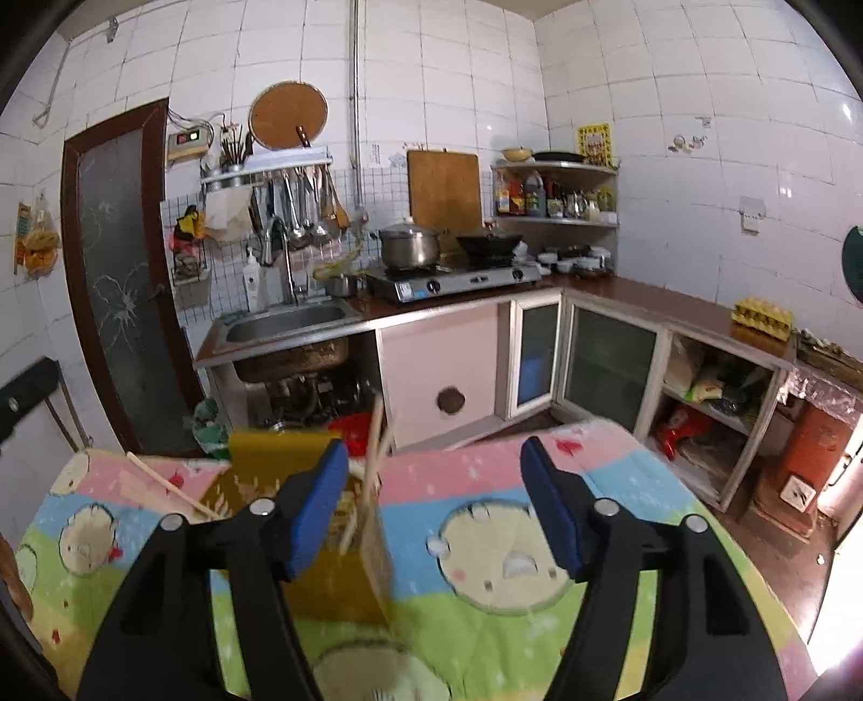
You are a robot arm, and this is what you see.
Test: the pot at (409, 244) width greater than 0.6 ft?

yes

What depth does the camera see the pot at (409, 244) at?

Measured from the camera, the pot at (409, 244) is 4.1 ft away.

